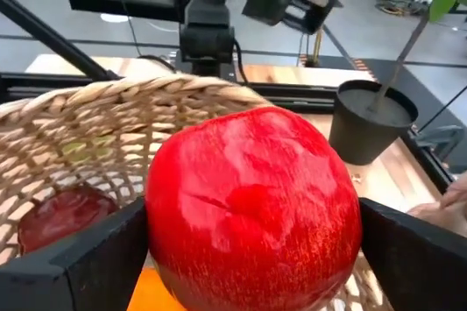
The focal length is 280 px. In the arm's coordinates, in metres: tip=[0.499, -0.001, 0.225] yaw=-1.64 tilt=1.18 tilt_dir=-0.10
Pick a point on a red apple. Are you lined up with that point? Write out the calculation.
Red apple: at (253, 217)
Spot straight below the gripper: (257, 207)
Error right in the picture ≈ -0.006 m
Error up in the picture ≈ -0.019 m
Picture right, in the arm's axes = (cos(yaw), sin(yaw)) = (cos(-1.64), sin(-1.64)) = (-0.069, -0.998)
Picture up, in the arm's axes = (-sin(yaw), cos(yaw)) = (0.998, -0.069)
Move = error right * picture right + error up * picture up = -0.006 * (-0.069, -0.998) + (-0.019) * (0.998, -0.069) = (-0.019, 0.007) m
Goal = tip + move = (0.499, -0.001) + (-0.019, 0.007) = (0.480, 0.006) m
Distance to move = sqrt((-0.019)^2 + 0.007^2) = 0.02025 m
Lined up (within 0.02 m)? 0.02025 >= 0.02, so no
